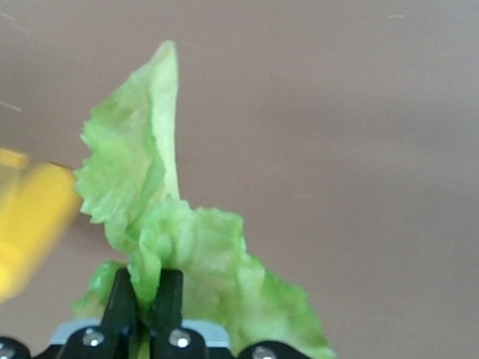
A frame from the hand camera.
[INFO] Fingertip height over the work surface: 10.7 inches
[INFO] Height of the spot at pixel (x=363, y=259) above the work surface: 0.0 inches
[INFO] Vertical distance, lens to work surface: 16.3 inches
